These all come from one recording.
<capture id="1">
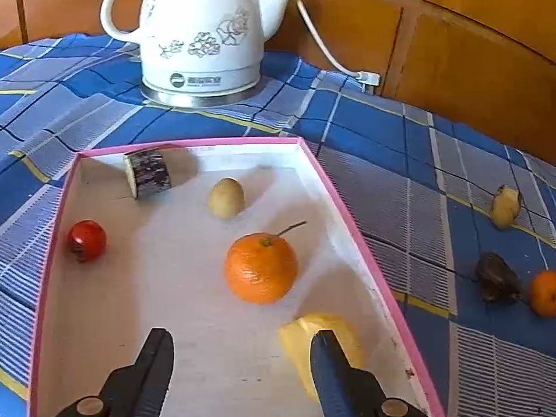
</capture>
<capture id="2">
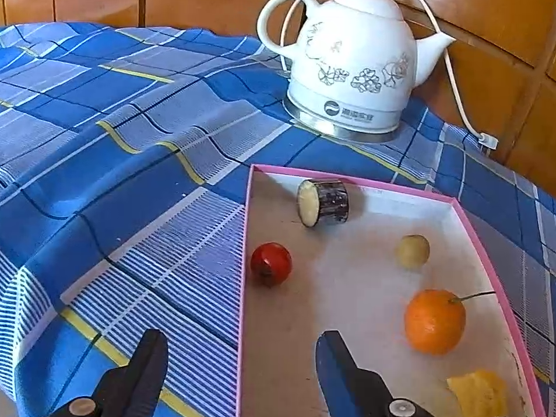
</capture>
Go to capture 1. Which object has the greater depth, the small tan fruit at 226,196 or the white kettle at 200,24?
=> white kettle
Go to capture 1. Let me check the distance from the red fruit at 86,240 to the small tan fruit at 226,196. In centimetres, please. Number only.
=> 10.1
